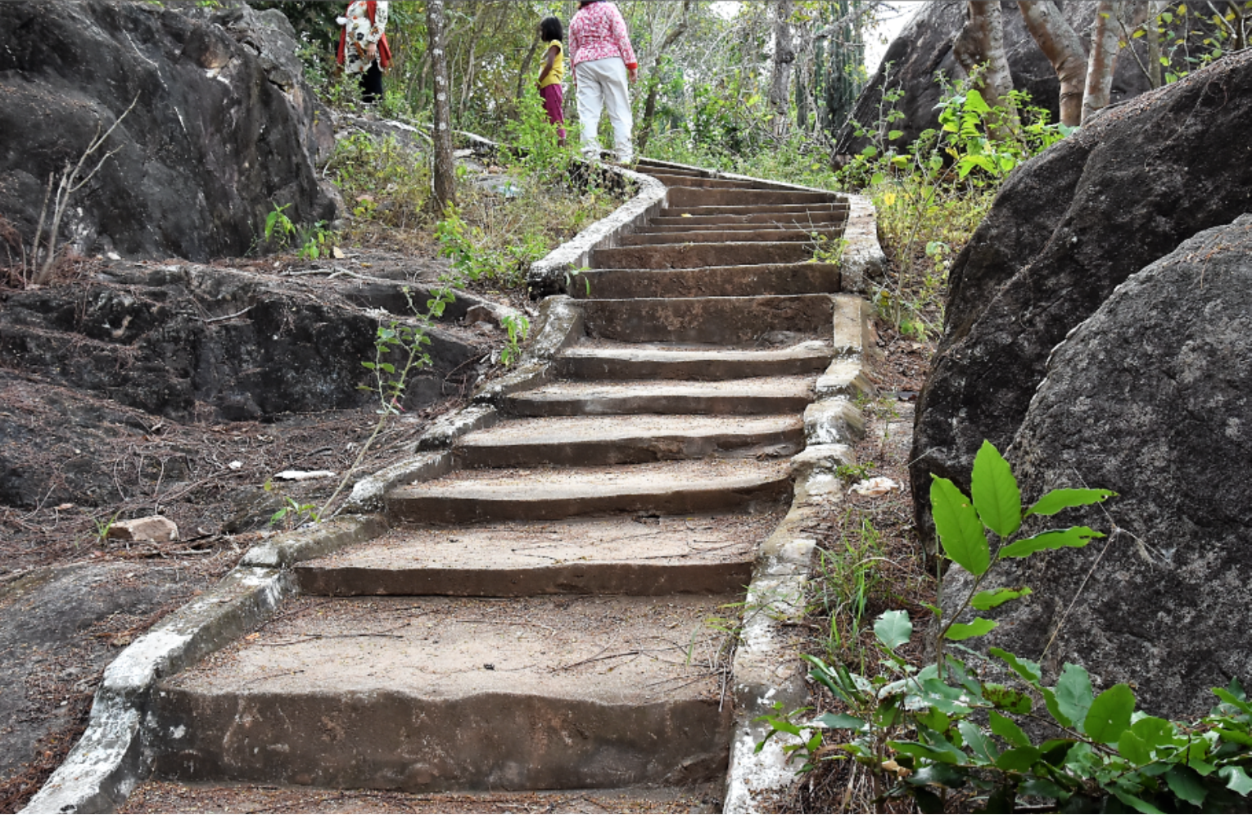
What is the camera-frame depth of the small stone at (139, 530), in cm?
377.0
